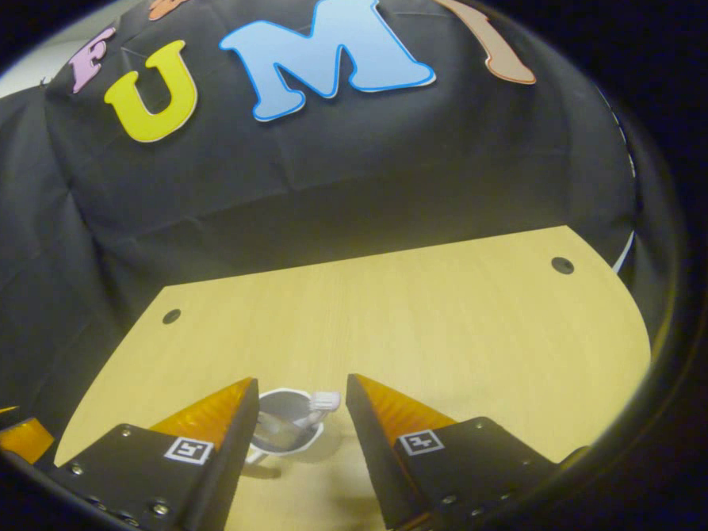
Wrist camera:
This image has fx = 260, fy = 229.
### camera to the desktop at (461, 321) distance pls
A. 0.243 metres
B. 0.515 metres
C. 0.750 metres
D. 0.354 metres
D

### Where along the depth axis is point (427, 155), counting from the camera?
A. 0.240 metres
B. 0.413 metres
B

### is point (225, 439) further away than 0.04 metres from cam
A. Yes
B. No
A

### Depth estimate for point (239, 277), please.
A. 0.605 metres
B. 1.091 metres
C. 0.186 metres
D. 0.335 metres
A

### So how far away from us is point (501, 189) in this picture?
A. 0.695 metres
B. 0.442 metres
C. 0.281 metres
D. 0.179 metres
B

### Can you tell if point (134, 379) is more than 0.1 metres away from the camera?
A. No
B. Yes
B

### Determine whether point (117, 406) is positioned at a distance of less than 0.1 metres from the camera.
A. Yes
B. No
B

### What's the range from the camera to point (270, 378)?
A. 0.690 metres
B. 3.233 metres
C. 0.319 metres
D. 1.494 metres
C

